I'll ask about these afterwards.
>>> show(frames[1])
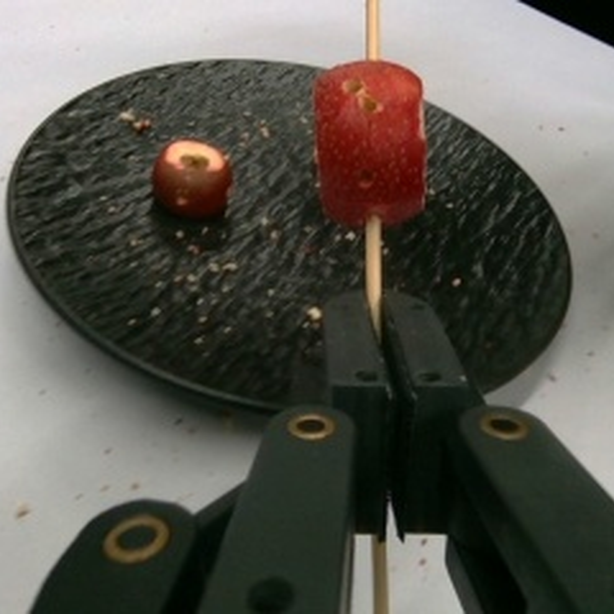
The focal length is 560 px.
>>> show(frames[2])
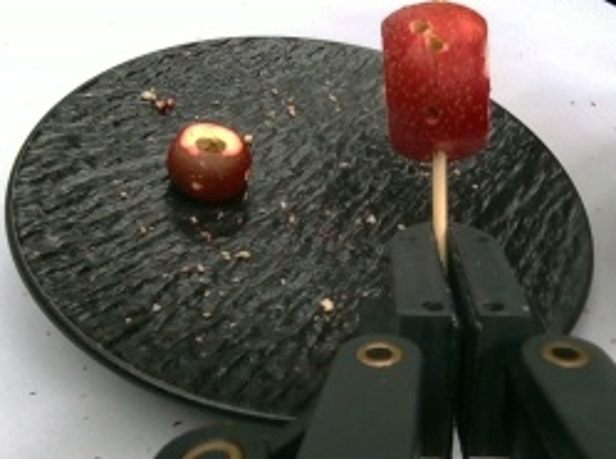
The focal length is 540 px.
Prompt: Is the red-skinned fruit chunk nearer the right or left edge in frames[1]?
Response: Left

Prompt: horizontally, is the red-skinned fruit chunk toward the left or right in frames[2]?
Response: Left

